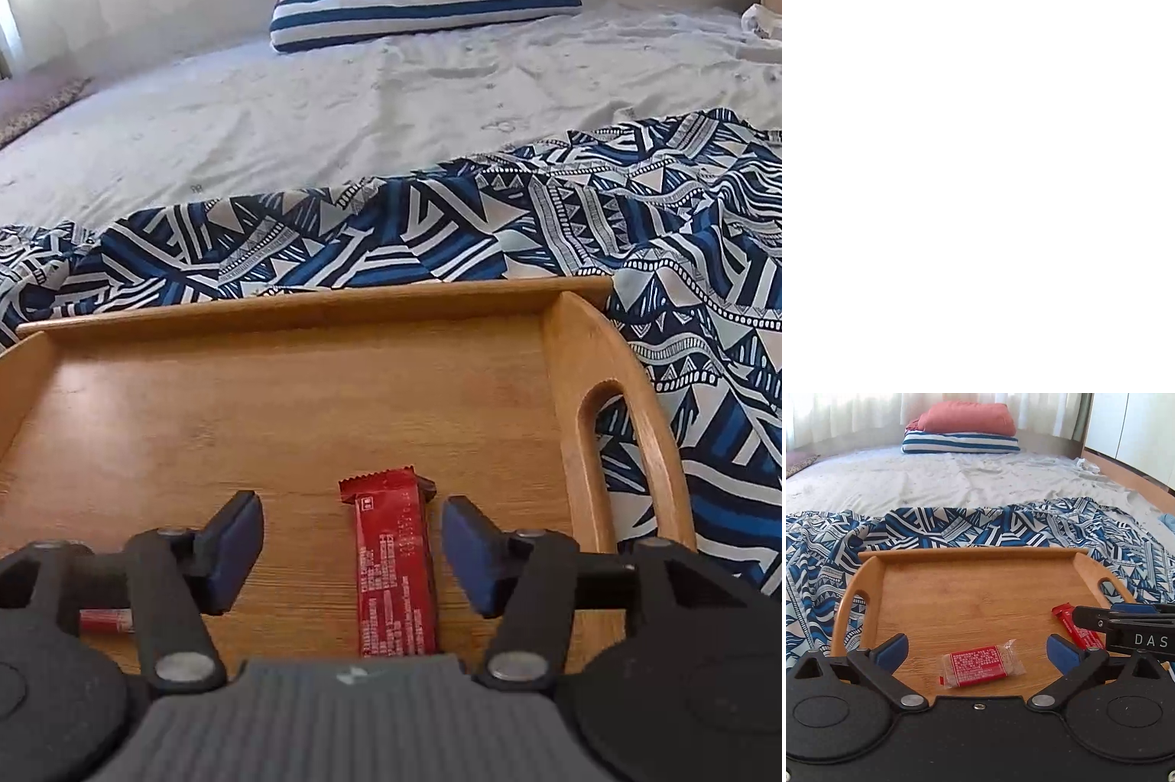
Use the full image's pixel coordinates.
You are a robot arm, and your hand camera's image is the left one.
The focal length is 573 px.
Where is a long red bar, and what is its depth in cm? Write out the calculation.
Position in the image: (393, 560)
Endpoints: (355, 566), (429, 559)
Size in pixels = sqrt((429 - 355)**2 + (566 - 559)**2) = 74 px
Real size ~ 2.5 cm
Depth = focal length * real size / size in pixels = 573 * 2.5 / 74 = 19.4 cm
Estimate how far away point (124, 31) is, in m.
1.339
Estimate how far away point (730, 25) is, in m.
0.850
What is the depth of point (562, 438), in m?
0.229
